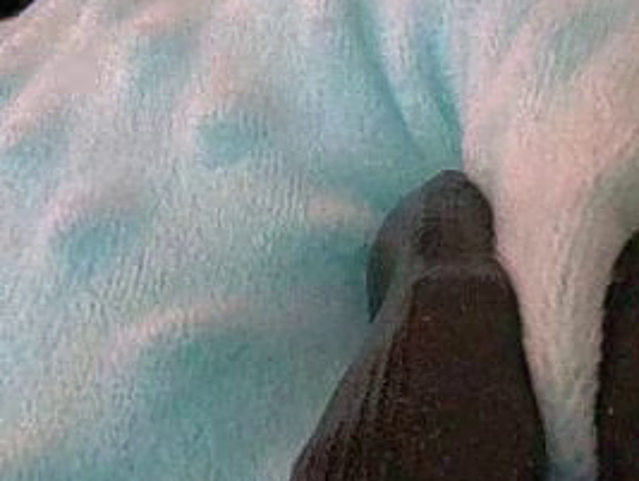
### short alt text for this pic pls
Dark rounded shapes on a fuzzy blue-green fabric

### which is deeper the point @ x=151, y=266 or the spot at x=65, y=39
The spot at x=65, y=39.

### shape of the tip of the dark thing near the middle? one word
rounded

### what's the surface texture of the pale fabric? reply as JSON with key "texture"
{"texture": "fuzzy"}

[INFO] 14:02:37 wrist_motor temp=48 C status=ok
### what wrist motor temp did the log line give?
48 C

